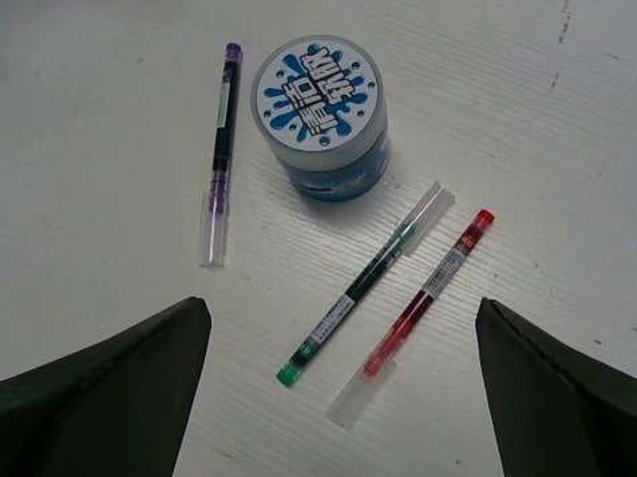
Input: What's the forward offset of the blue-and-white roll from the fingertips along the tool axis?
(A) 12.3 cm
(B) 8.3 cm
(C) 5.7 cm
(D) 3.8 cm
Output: A
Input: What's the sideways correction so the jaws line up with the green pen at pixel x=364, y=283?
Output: 0.6 cm right.
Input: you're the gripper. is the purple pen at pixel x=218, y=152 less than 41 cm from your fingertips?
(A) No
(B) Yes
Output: B
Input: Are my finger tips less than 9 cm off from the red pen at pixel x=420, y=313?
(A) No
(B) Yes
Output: A
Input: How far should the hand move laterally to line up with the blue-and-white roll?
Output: 1.4 cm left.
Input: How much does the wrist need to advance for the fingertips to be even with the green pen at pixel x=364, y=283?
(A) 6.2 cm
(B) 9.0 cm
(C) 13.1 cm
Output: B
